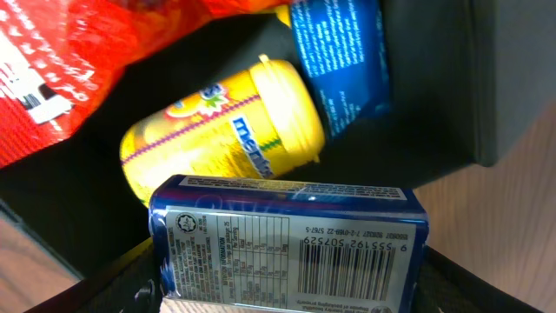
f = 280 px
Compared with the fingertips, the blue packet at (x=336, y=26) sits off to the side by 2.7 centimeters to the right.
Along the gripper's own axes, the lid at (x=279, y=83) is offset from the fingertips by 0.1 centimeters to the right, 4.9 centimeters up and 4.8 centimeters forward.
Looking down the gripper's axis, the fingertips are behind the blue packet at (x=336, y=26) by 6.7 centimeters.
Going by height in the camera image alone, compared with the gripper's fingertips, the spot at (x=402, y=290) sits lower.
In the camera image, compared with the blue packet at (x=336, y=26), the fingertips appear lower.
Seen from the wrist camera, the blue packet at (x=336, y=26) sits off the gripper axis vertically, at 7.1 centimeters up.
